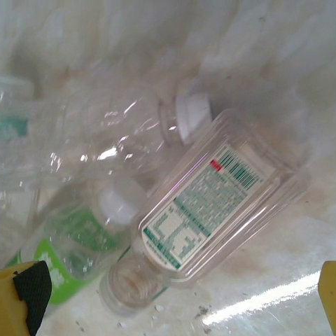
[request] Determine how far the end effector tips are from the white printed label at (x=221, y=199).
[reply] 5.0 cm
